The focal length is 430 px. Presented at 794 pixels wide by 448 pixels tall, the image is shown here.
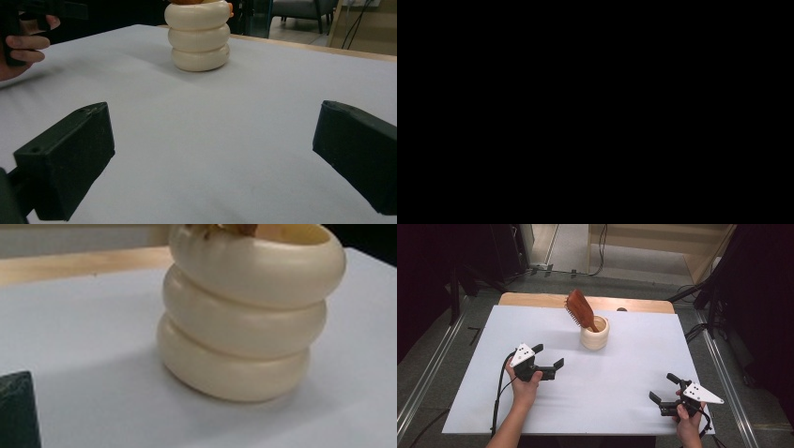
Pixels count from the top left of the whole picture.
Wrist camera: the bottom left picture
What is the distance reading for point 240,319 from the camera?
0.758 feet

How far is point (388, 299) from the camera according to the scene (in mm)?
461

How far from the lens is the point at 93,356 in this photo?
0.928 feet

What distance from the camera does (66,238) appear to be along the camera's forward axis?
5.099 ft

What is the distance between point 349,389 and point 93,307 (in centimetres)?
20.3

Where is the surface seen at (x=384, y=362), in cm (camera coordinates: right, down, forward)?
(15.1, 2.2, 34.3)

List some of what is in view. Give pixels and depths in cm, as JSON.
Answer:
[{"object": "cream ribbed holder", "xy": [244, 311], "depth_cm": 23.0}]

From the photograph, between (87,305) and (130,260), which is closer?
(87,305)

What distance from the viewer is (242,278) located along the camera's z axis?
0.719ft

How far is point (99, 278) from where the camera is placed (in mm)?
386

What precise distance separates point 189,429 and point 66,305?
157 millimetres

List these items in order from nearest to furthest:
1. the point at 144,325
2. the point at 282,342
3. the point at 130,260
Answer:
the point at 282,342 → the point at 144,325 → the point at 130,260

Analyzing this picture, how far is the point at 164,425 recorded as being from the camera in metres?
0.237

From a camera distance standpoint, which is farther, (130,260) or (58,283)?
(130,260)

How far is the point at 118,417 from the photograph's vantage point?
0.236 m

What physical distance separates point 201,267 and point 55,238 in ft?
4.710

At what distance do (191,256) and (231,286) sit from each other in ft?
0.088

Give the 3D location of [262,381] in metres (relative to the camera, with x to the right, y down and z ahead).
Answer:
(0.038, 0.028, 0.253)
